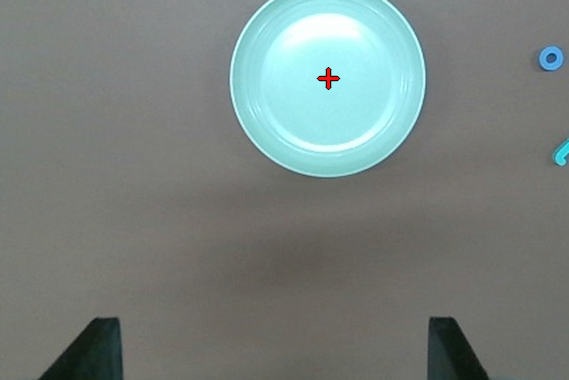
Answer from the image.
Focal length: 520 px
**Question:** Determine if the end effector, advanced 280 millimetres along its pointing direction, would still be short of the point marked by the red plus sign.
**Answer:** yes

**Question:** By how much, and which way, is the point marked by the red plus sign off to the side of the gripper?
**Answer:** 30 millimetres to the right

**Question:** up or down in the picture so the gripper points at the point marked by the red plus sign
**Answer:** up

